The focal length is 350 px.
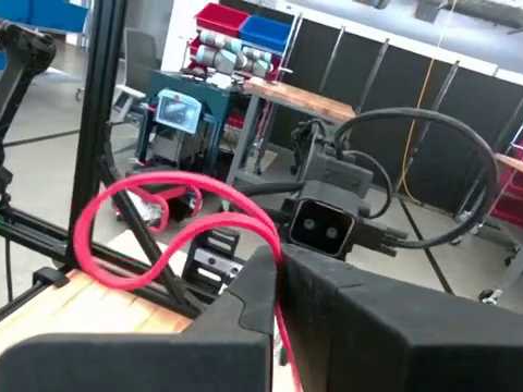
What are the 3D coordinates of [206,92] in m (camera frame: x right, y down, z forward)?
(-0.376, -0.703, 2.363)

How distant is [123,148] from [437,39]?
3767 mm

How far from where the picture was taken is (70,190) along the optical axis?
7.463 feet

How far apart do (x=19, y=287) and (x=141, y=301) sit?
111.0cm

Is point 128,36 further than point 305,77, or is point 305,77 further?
point 305,77

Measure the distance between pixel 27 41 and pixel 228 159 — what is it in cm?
256.3

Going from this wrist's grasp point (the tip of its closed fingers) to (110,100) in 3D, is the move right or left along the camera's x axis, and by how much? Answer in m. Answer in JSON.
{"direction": "left", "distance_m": 0.245}

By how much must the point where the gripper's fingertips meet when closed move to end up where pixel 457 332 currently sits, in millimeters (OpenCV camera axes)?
(18, -4, -70)

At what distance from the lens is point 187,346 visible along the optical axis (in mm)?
35

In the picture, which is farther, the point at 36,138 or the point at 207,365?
the point at 36,138

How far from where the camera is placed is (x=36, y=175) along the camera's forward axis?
2.322m

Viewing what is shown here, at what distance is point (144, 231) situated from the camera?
1.979 ft

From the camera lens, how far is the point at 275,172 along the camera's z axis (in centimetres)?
334.5

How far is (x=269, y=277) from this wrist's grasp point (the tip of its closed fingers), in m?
0.028

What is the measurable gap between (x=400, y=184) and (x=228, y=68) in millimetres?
2989

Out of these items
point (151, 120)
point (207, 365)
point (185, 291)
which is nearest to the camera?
point (207, 365)

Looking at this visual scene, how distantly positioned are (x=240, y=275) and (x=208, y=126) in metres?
2.553

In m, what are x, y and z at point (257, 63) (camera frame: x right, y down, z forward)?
(-0.039, -1.159, 3.090)

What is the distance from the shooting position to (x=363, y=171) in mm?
330

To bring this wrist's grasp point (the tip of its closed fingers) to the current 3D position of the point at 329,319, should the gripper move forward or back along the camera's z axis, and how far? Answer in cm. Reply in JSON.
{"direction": "back", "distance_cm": 4.6}

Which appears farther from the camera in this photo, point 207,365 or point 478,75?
point 478,75

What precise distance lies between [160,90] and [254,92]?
670 mm

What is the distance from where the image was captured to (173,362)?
0.035 m

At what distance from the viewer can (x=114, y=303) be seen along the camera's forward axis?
1.981ft

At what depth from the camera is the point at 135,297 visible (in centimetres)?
63.4

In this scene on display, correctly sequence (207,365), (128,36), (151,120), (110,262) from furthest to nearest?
(128,36) → (151,120) → (110,262) → (207,365)

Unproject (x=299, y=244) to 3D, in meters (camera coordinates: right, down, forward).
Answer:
(0.030, 0.040, 0.290)
